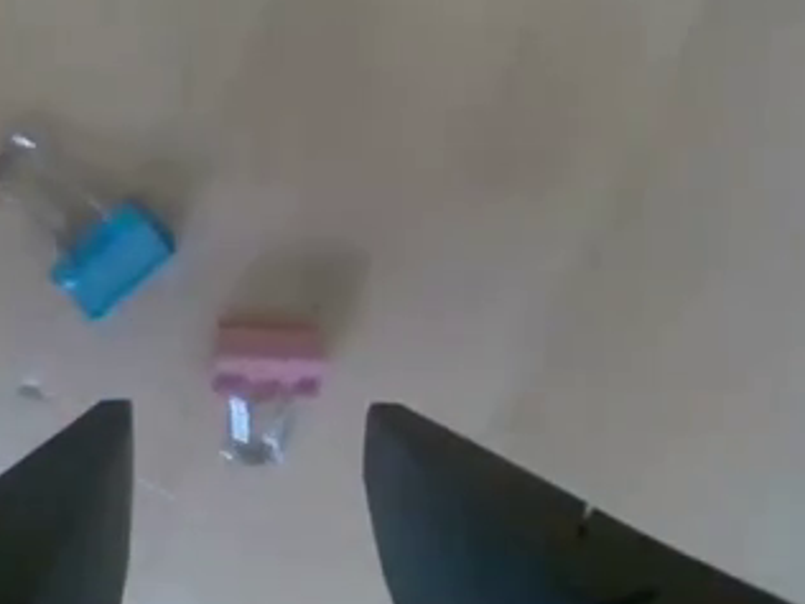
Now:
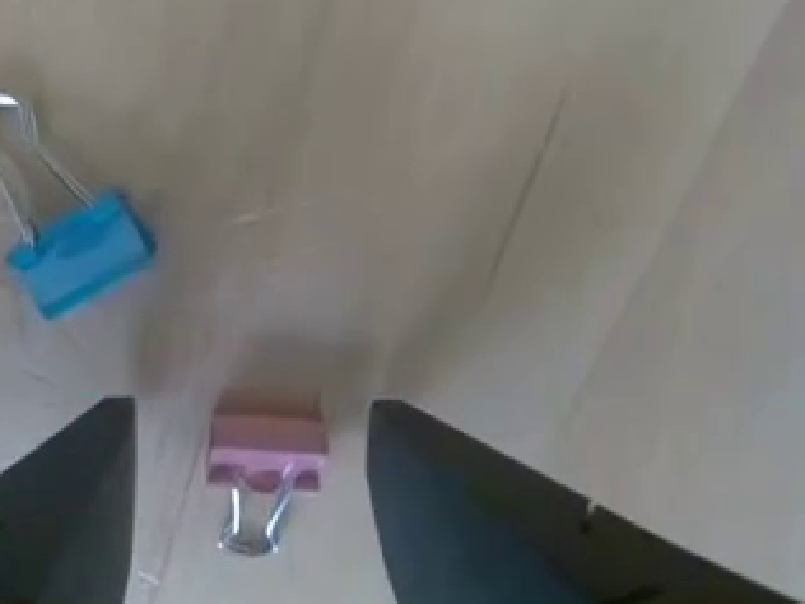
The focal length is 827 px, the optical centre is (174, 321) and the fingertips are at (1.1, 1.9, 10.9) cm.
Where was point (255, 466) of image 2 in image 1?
[256, 375]
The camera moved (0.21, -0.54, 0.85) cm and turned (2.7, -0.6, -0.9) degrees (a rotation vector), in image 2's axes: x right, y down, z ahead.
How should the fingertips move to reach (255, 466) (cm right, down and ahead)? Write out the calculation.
In image 1: (256, 375)
Lens distortion: small
Without the rotation = (256, 375) rotated by (-2.7, 0.6, 0.9) degrees = (264, 416)
Disparity in y = 416 - 466 = -50 px
Pixels from centre = 416 - 321 = 95 px
Depth = (focal length * move down - pixels from centre * move ahead) / disparity = (827 * (-0.54) - 95 * 0.85) / (-50) = (-446.58 - 80.75) / (-50) = -527.33 / (-50) = 10.5 cm
Right of the camera = (x - centre x) * depth / focal length = (255 - 174) * 10.5 / 827 = 1.0 cm
Down from the camera = (y - centre y) * depth / focal length = (466 - 321) * 10.5 / 827 = 1.8 cm
From the fingertips = (right, down, depth) - fingertips = (1.0, 1.8, 10.5) - (1.1, 1.9, 10.9) = (-0.1, -0.1, -0.4) cm
Between the fingers? yes
